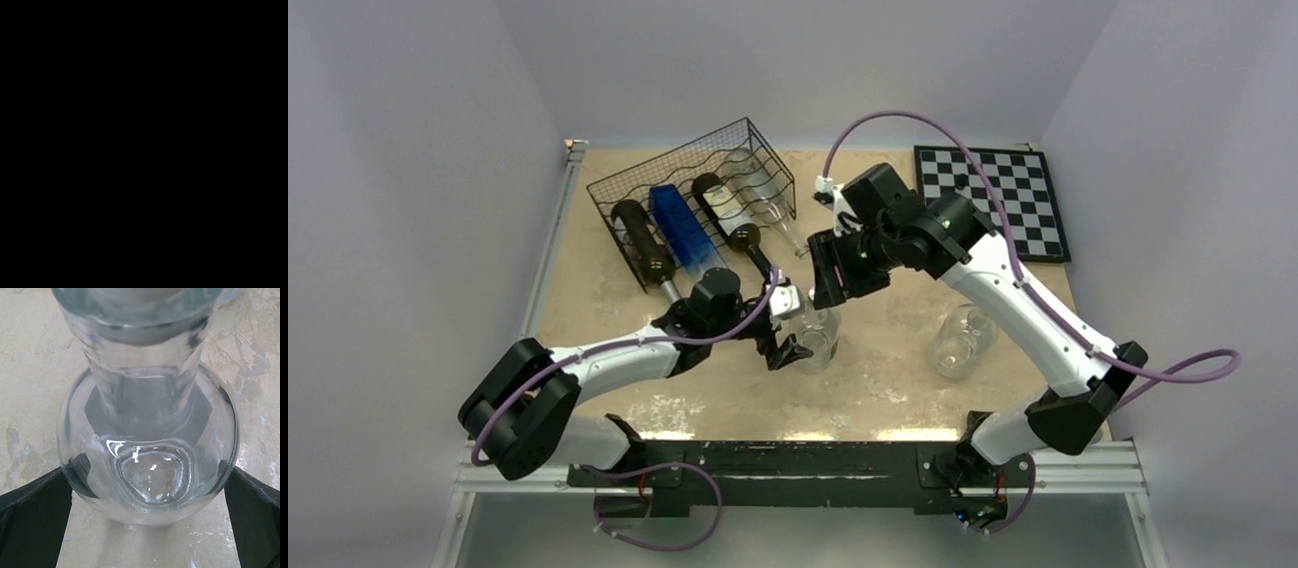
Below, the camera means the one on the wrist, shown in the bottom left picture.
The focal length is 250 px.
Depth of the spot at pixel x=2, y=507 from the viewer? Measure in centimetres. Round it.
Approximately 9 cm.
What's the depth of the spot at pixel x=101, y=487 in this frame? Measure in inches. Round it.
Approximately 5 in.
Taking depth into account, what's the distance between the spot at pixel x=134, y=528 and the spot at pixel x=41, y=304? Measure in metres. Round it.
Approximately 0.31 m.
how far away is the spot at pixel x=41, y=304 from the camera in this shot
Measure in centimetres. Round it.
Approximately 35 cm.
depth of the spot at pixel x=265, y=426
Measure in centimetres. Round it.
Approximately 26 cm.
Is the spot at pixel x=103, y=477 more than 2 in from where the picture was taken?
Yep.
